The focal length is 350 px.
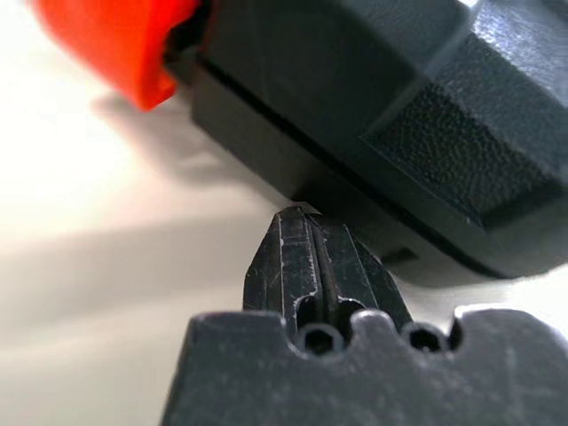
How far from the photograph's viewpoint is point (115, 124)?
108 mm

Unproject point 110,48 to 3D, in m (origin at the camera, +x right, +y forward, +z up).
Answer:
(-0.037, 0.076, 0.036)

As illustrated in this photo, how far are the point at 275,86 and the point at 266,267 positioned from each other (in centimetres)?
3.6

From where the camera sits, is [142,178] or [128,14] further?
[142,178]

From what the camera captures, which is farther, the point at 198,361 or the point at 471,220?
the point at 471,220

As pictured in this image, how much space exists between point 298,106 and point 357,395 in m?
0.05

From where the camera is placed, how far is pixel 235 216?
106mm

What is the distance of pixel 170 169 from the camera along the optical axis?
10.7 cm

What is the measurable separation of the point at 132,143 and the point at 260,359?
3.33 inches

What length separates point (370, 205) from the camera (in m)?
0.08

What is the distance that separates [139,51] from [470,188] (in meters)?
0.07

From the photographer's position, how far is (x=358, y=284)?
0.207 ft

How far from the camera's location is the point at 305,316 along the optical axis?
6.1 cm

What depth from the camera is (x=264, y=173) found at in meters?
0.09

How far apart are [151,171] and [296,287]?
2.57 inches

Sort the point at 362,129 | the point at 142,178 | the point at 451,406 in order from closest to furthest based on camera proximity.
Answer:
1. the point at 451,406
2. the point at 362,129
3. the point at 142,178

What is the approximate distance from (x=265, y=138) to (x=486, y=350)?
57mm

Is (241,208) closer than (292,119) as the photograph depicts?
No

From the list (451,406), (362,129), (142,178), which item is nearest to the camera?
(451,406)

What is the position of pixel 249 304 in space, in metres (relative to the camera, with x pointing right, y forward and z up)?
(-0.005, 0.064, -0.017)

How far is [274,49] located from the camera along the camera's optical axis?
0.212ft

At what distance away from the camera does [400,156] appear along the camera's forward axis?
63 millimetres

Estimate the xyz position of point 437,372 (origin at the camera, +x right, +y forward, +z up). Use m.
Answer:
(0.020, 0.045, -0.021)
